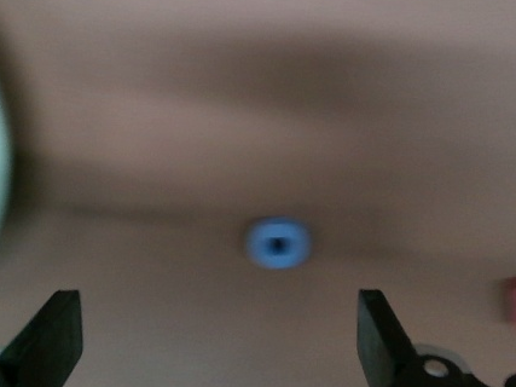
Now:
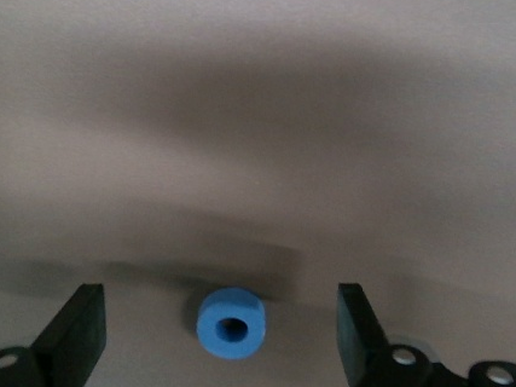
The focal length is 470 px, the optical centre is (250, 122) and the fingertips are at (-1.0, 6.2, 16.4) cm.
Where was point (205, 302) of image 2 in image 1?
[255, 227]
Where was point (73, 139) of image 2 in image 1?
[156, 108]
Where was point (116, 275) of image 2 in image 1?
[187, 209]
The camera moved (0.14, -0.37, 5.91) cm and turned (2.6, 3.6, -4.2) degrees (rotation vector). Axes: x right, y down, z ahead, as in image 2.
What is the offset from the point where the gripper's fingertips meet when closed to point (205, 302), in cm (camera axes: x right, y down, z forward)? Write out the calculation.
In image 1: (255, 227)
Lens distortion: small
Without the rotation = (255, 227) rotated by (-2.6, -3.6, 4.2) degrees = (217, 249)
Disparity in y = 249 − 302 = -53 px
Pixels from centre = 249 − 122 = 127 px
Depth = (focal length × move down − pixels from centre × move ahead) / disparity = (470 × (-0.37) − 127 × 5.91) / (-53) = (-173.9 − 750.57) / (-53) = -924.47 / (-53) = 17.4 cm
Right of the camera = (x − centre x) × depth / focal length = (205 − 250) × 17.4 / 470 = -1.7 cm
Down from the camera = (y − centre y) × depth / focal length = (302 − 122) × 17.4 / 470 = 6.7 cm
Offset = (right, down, depth) − fingertips = (-1.7, 6.7, 17.4) − (-1.0, 6.2, 16.4) = (-0.7, 0.5, 1.0) cm
Between the fingers? maybe
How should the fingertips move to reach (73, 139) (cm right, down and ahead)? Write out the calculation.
In image 1: (156, 108)
Lens distortion: small
Without the rotation = (156, 108) rotated by (-2.6, -3.6, 4.2) degrees = (125, 121)
Disparity in x = 125 − 73 = 52 px
Pixels from centre = 125 − 250 = -125 px
Depth = (focal length × move right − pixels from centre × move ahead) / disparity = (470 × 0.14 − (-125) × 5.91) / 52 = (65.8 − (-738.75)) / 52 = 804.55 / 52 = 15.5 cm
Right of the camera = (x − centre x) × depth / focal length = (73 − 250) × 15.5 / 470 = -5.8 cm
Down from the camera = (y − centre y) × depth / focal length = (139 − 122) × 15.5 / 470 = 0.6 cm
Offset = (right, down, depth) − fingertips = (-5.8, 0.6, 15.5) − (-1.0, 6.2, 16.4) = (-4.8, -5.6, -0.9) cm
Between the fingers? no
